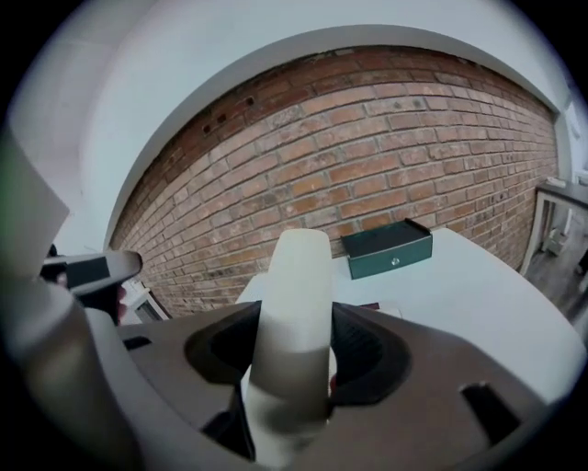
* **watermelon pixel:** not in frame
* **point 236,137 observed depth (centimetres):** 40.7
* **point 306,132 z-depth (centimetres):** 37.8
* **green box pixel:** 389,247
